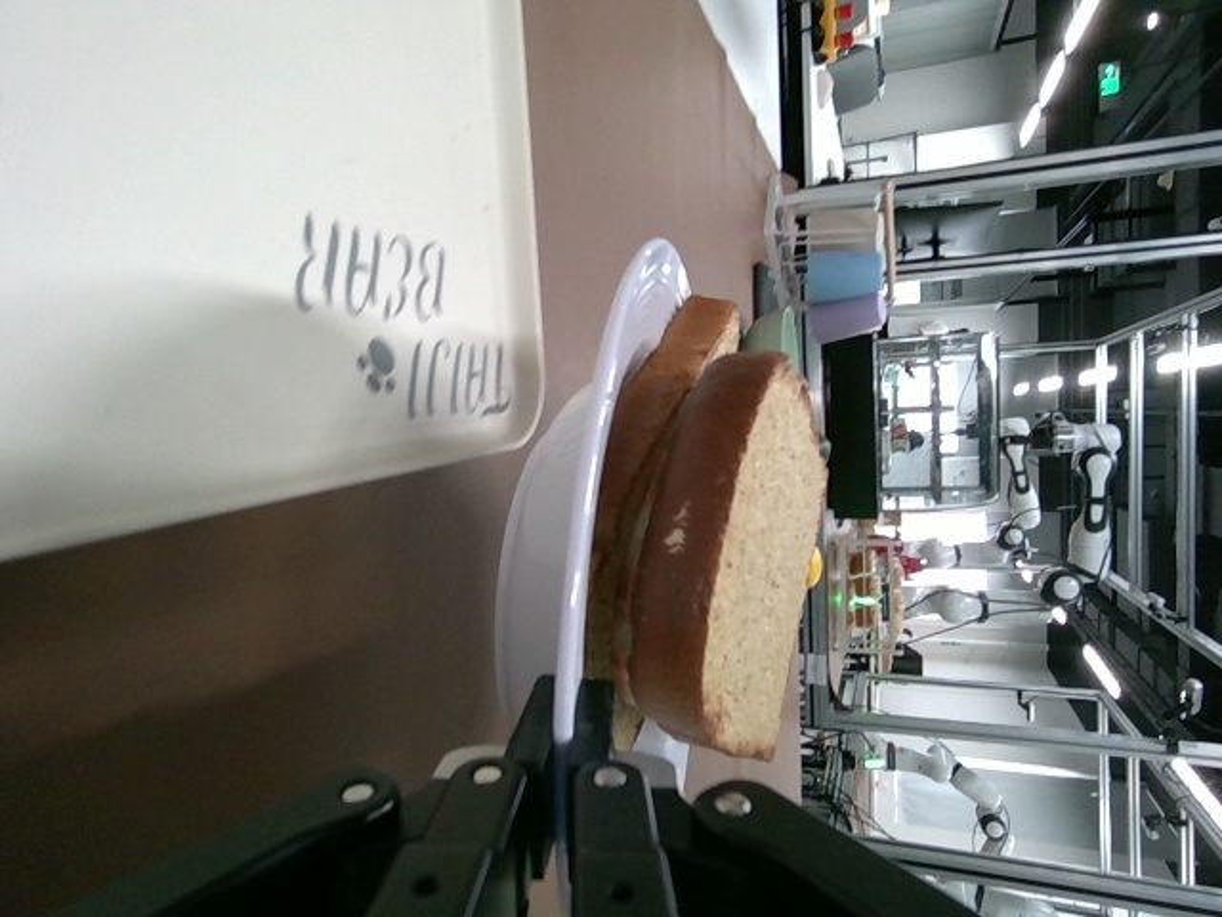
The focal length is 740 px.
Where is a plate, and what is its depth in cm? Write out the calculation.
Location: (548, 530)
Endpoints: (516, 717), (638, 253)
Apparent size = sqrt((638 - 516)**2 + (717 - 253)**2) = 480 px
True size ~ 11.3 cm
Depth = focal length * true size / apparent size = 740 * 11.3 / 480 = 17.4 cm
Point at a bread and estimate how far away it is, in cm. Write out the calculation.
Location: (732, 533)
Endpoints: (689, 740), (765, 352)
Apparent size = sqrt((765 - 689)**2 + (740 - 352)**2) = 395 px
True size ~ 9.2 cm
Depth = focal length * true size / apparent size = 740 * 9.2 / 395 = 17.2 cm
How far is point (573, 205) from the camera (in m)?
0.424
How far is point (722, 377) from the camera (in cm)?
17.8
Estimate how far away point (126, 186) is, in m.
0.174
